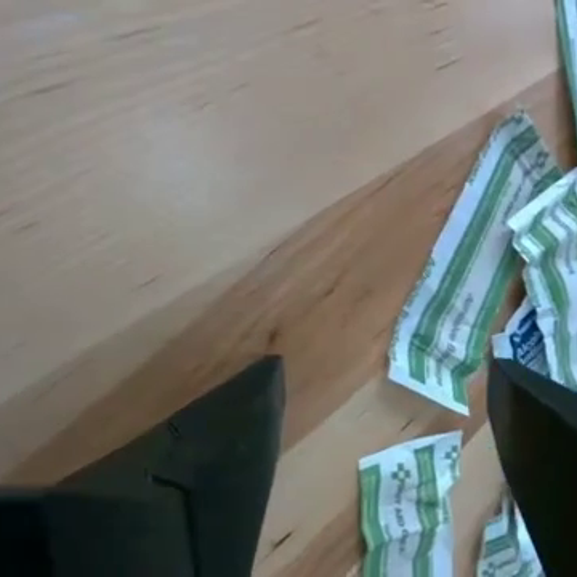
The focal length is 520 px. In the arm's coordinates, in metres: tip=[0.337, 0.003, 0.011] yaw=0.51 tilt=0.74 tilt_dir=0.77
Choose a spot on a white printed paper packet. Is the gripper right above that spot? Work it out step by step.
White printed paper packet: pixel (407, 473)
Spot straight below the gripper: (352, 373)
Gap right in the picture ≈ 0.019 m
Gap up in the picture ≈ -0.031 m
Picture right, in the arm's axes = (cos(yaw), sin(yaw)) = (cos(0.51), sin(0.51)) = (0.873, 0.488)
Picture up, in the arm's axes = (-sin(yaw), cos(yaw)) = (-0.488, 0.873)
Move = gap right × picture right + gap up × picture up = 0.019 × (0.873, 0.488) + (-0.031) × (-0.488, 0.873) = (0.032, -0.018) m
Goal = tip + move = (0.337, 0.003) + (0.032, -0.018) = (0.369, -0.015) m
Length of the move = √(0.032² + (-0.018)²) = 0.037 m
Lined up (within 0.02 m)? 0.037 ≥ 0.02, so no
